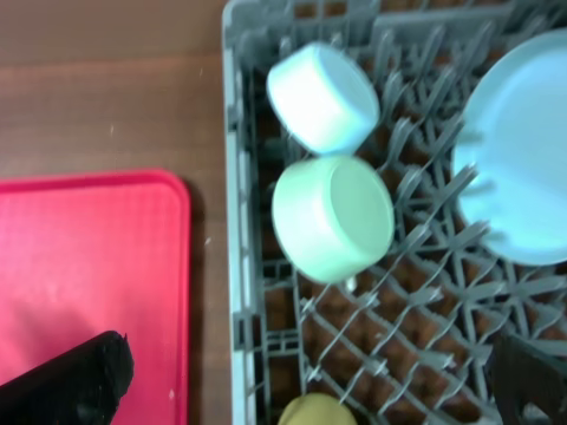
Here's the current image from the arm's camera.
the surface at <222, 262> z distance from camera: 0.42 metres
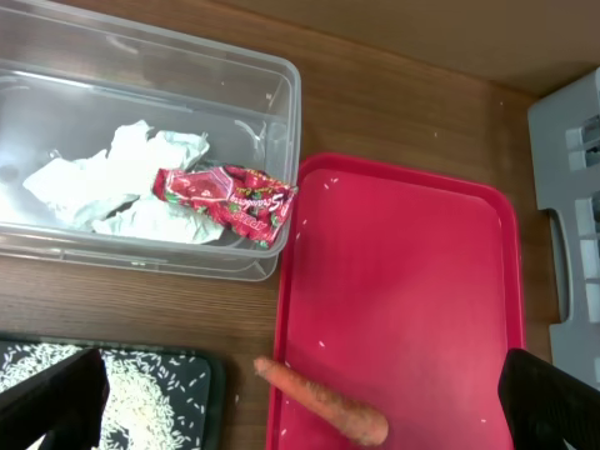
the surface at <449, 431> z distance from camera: 0.43 metres
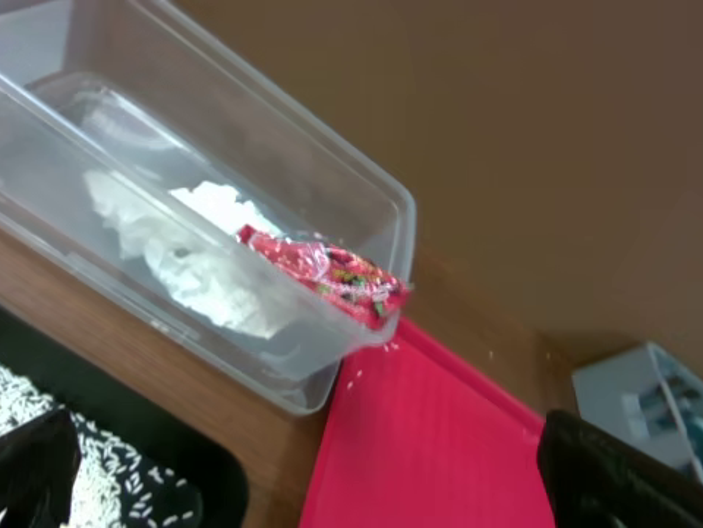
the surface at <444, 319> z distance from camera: 0.55 metres
